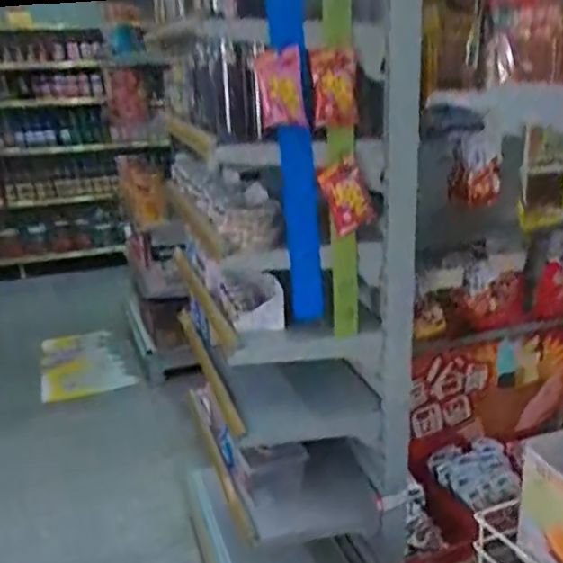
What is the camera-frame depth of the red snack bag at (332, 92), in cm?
111.1
